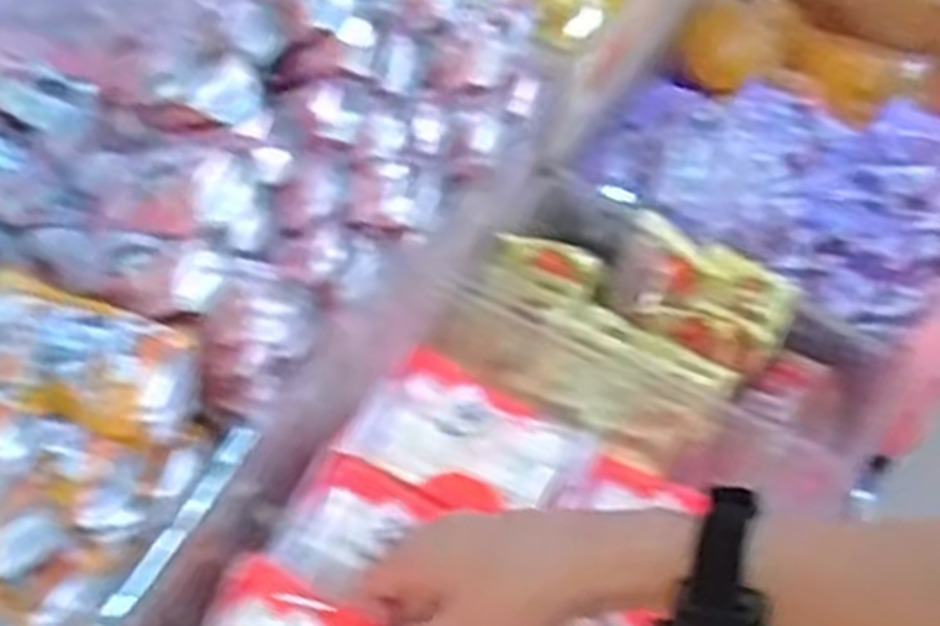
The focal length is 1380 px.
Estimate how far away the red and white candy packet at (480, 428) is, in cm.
68.2
